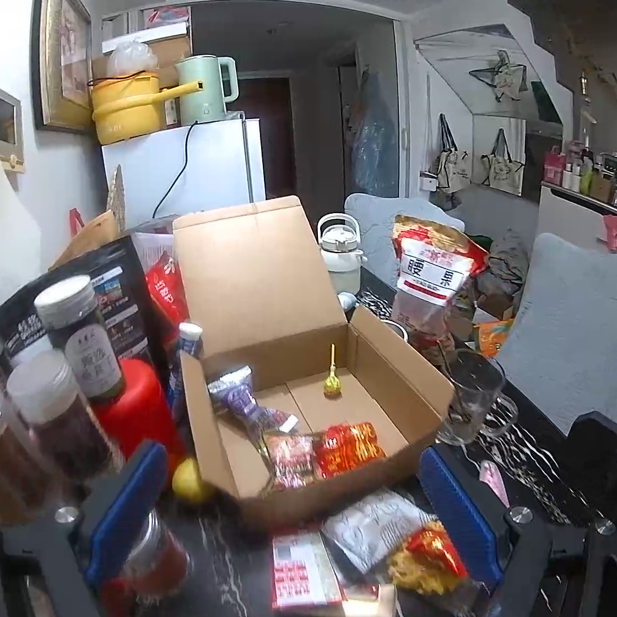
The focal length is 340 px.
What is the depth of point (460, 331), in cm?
161.3
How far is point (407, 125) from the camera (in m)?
1.627
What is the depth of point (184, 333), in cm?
44.0
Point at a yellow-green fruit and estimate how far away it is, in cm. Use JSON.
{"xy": [189, 487], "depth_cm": 34.0}
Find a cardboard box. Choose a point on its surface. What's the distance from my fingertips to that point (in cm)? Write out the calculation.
Where the fingertips would meet: pixel (290, 437), depth ≈ 13.1 cm
Cardboard box: pixel (259, 293), depth ≈ 50.6 cm
Ahead = object depth − fingertip depth = 50.6 − 13.1 = 37.5 cm
Right of the fingertips ≈ -4.7 cm
Down from the fingertips ≈ -11.9 cm
Total distance = √(ahead² + right² + down²) = √(37.5² + (-4.7)² + (-11.9)²) = 39.6 cm
